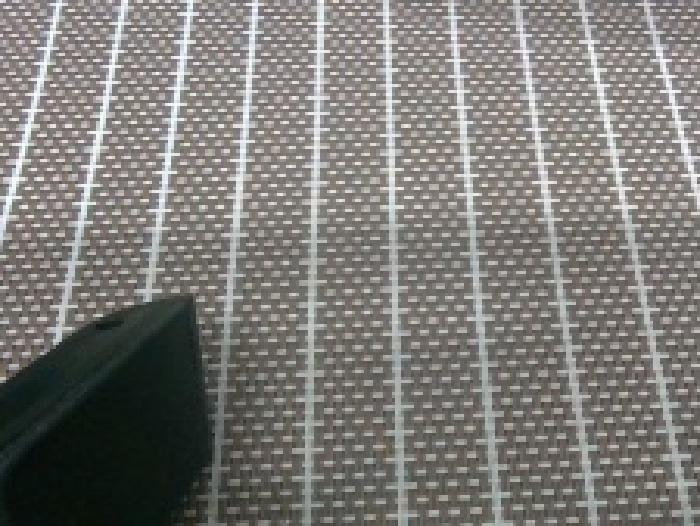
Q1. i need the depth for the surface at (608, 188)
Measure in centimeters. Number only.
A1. 10.9

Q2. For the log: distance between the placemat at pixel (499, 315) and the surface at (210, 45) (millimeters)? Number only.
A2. 78

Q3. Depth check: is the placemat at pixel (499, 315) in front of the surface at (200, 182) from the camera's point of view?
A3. Yep

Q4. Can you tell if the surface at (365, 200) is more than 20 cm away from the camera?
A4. Nope

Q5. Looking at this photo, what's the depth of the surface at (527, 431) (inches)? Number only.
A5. 3.6

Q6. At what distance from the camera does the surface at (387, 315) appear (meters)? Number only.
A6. 0.104

